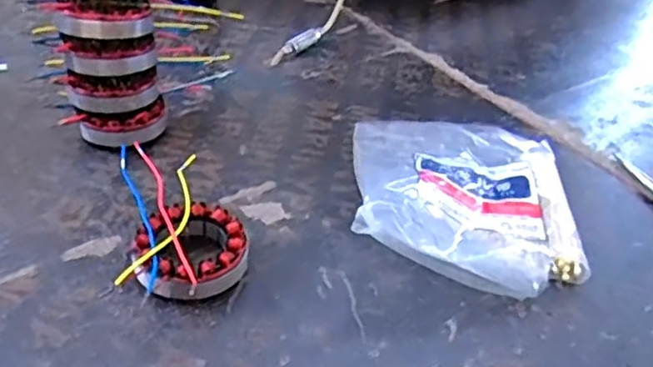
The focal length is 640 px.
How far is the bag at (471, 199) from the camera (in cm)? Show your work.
Edges: (351, 226), (576, 226)
Real span ≈ 20.8 cm
Span in pixels = 576 - 351 = 225 px
Distance = focal length × real span / span in pixels = 640 × 20.8 / 225 = 59.2 cm
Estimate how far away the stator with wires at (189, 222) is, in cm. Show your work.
Edges: (192, 153), (192, 299)
Real span ≈ 12.2 cm
Span in pixels = 299 - 153 = 146 px
Distance = focal length × real span / span in pixels = 640 × 12.2 / 146 = 53.5 cm
